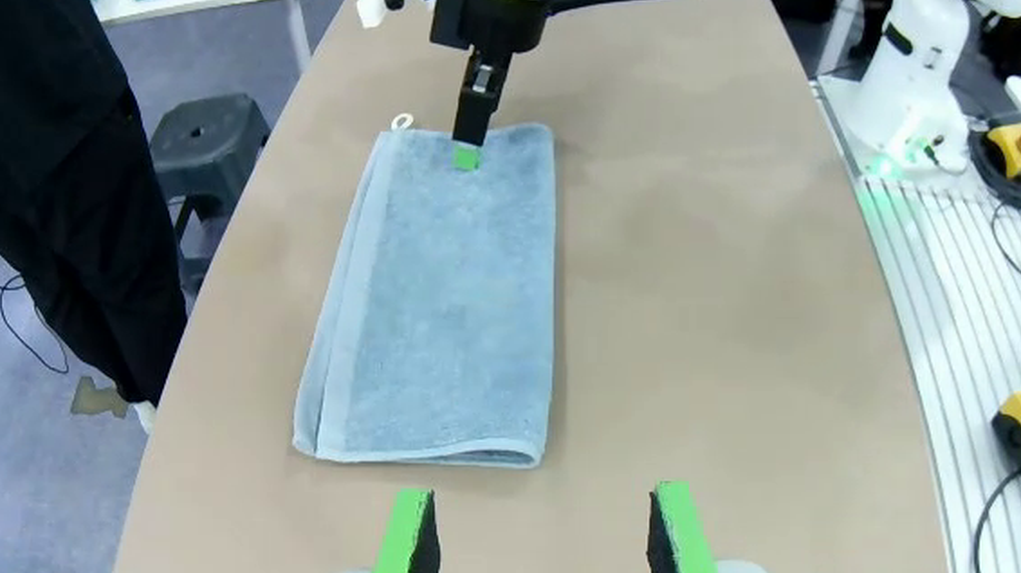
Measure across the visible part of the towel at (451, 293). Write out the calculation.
True size ~ 18.1 cm
Edge pixels: (327, 290), (553, 297)
Size in the image = sqrt((553 - 327)**2 + (297 - 290)**2) = 226 px
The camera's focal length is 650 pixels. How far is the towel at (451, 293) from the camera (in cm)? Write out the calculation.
Distance = focal length * true size / size in the image = 650 * 18.1 / 226 = 52.1 cm
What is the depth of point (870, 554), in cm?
40.1
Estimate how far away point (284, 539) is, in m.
0.40
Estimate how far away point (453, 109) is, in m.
0.64
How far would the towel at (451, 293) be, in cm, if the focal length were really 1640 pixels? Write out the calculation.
Distance = focal length * true size / size in the image = 1640 * 18.1 / 226 = 131.3 cm
